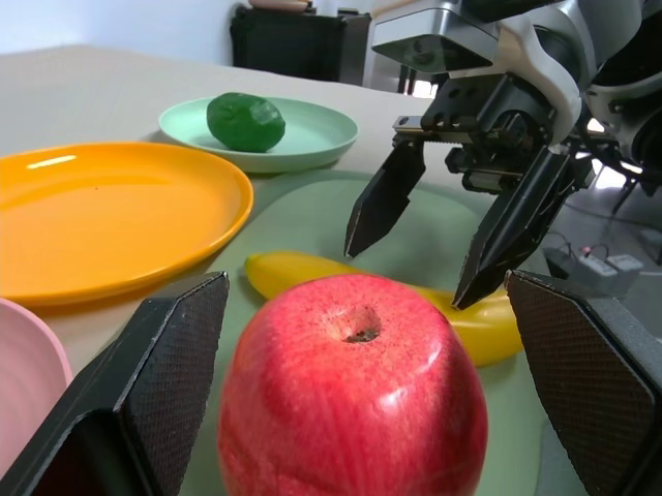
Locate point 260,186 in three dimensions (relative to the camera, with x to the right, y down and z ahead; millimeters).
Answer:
(-55, -51, 316)

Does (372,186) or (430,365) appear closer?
(430,365)

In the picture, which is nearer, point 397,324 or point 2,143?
point 397,324

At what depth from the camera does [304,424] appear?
8.0cm

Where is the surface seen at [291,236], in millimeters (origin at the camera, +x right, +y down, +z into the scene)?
(-25, -10, 254)

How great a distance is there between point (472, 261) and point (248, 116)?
260mm

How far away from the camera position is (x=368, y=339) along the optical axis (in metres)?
0.094

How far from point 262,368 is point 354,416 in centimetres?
2.3

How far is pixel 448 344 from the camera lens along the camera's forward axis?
95 mm

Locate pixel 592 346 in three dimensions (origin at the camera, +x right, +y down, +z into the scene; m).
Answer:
(0.044, 0.016, 0.068)

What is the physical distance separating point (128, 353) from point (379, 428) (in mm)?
47

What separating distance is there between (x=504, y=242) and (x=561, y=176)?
35mm

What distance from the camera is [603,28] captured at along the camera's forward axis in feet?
0.616

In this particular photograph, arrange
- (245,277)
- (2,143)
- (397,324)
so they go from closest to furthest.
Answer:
(397,324) → (245,277) → (2,143)

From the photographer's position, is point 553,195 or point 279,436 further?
point 553,195

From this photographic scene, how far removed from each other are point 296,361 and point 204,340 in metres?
0.022

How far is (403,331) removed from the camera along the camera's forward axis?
9.5cm

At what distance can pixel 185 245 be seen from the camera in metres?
0.240

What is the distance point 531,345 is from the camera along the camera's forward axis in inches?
3.71

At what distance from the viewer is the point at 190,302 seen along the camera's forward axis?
8.3 centimetres

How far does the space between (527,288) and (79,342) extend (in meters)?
0.180

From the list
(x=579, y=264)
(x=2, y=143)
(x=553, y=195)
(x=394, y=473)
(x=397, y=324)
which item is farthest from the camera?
(x=579, y=264)

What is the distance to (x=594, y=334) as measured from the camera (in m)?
0.068
